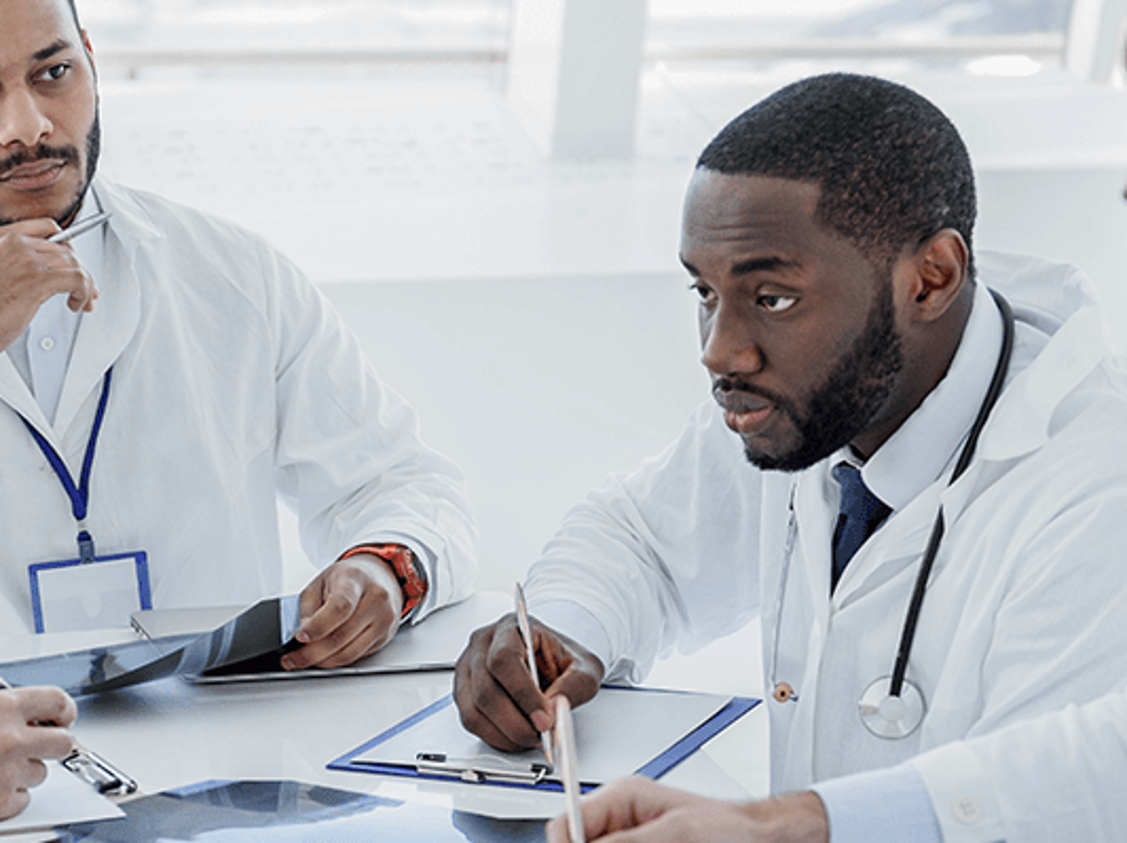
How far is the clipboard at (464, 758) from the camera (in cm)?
158.2
